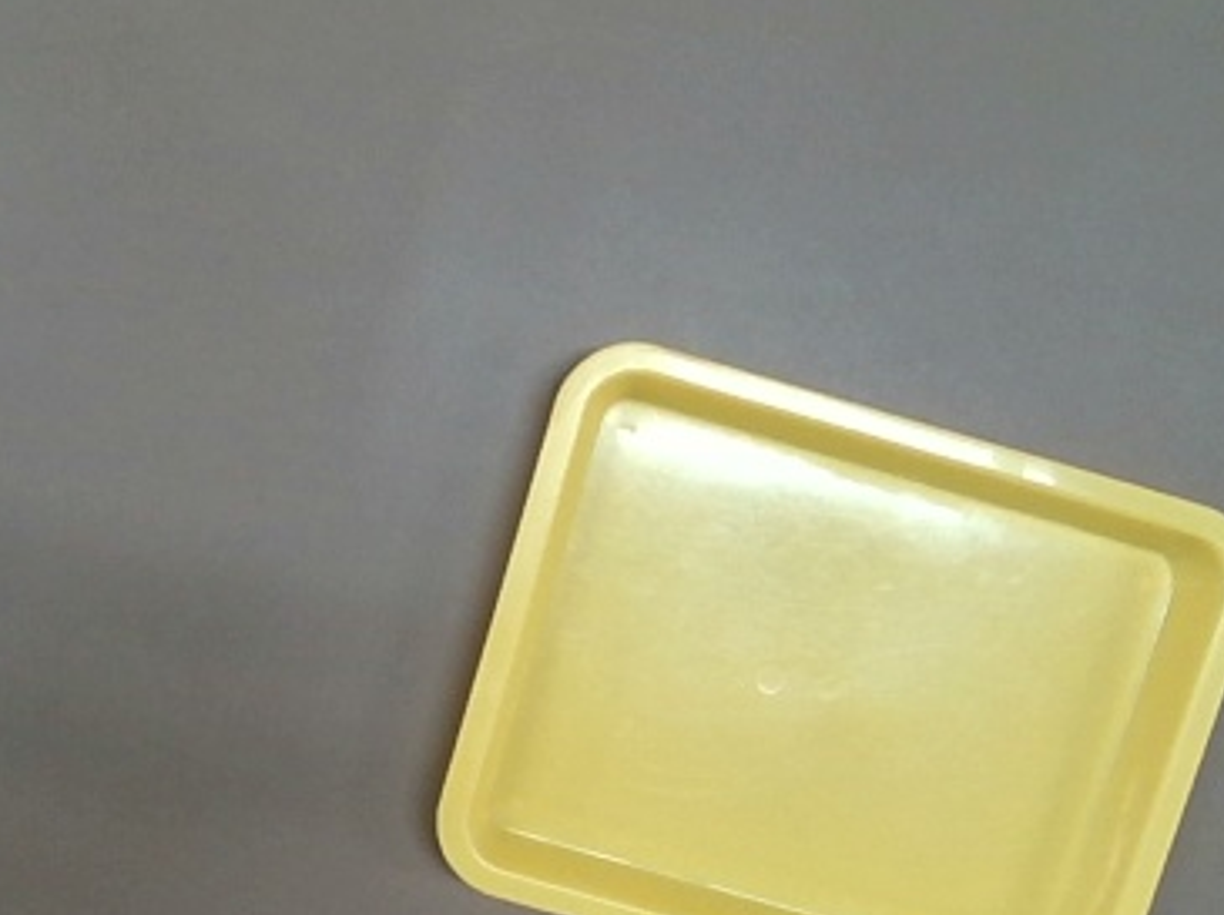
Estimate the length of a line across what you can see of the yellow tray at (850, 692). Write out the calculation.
True size ~ 33.0 cm
Edge pixels: (501, 600), (1185, 795)
Apparent size = sqrt((1185 - 501)**2 + (795 - 600)**2) = 711 px
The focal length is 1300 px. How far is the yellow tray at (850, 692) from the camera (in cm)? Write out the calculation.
Distance = focal length * true size / apparent size = 1300 * 33.0 / 711 = 60.3 cm
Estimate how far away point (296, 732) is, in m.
0.627
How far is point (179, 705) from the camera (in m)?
0.627
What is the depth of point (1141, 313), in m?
0.600
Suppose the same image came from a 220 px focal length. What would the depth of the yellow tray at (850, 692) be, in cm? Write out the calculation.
Distance = focal length * true size / apparent size = 220 * 33.0 / 711 = 10.2 cm
